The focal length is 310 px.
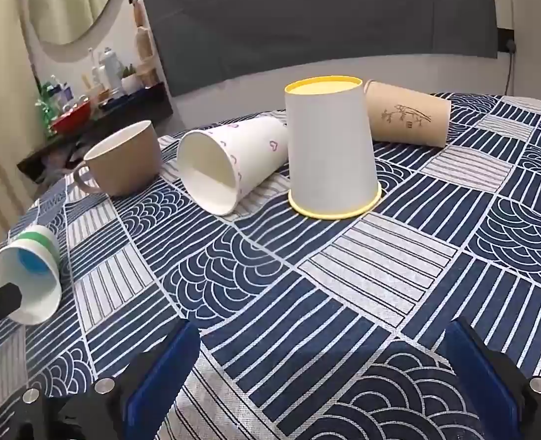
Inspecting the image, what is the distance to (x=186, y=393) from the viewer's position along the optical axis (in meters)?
0.136

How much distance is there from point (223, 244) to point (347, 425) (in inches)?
6.20

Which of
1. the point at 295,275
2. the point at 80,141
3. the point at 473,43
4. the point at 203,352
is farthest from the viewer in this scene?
the point at 80,141

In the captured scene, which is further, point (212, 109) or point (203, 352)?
point (212, 109)

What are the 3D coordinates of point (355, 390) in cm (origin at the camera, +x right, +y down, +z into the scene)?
(3.6, 7.7, 11.8)

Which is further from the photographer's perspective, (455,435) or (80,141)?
(80,141)

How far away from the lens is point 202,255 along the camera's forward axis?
0.743 feet

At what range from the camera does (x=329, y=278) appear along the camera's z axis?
17.7cm

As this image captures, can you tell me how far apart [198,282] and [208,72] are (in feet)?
3.158

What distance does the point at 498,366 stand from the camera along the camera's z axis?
0.063 meters

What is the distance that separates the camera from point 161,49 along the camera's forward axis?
939 millimetres

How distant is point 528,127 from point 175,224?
441mm

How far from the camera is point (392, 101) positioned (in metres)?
0.260

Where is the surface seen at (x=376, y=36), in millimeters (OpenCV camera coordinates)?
(305, -582, 789)

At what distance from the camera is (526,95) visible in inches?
26.28

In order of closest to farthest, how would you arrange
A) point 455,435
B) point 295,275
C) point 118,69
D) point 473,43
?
point 455,435 → point 295,275 → point 473,43 → point 118,69

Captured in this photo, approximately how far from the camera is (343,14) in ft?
2.517

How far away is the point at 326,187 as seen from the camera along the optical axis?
212mm

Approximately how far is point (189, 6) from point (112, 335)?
1.046m

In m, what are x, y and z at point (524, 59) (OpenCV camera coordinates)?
(0.787, -0.551, 0.623)

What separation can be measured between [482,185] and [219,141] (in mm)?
217
